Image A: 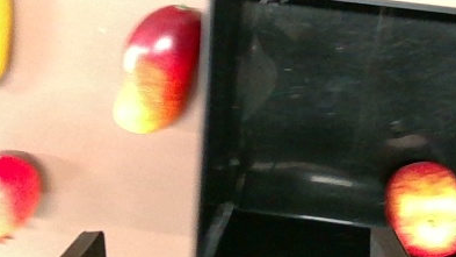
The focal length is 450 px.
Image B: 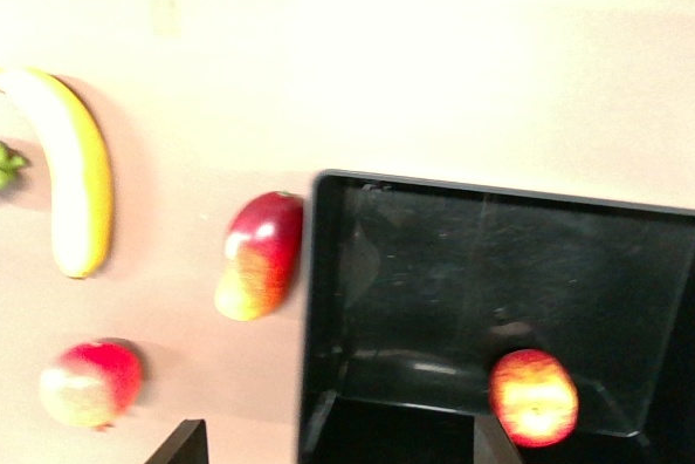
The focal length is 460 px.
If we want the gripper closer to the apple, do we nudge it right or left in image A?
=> right
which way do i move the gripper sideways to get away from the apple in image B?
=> left
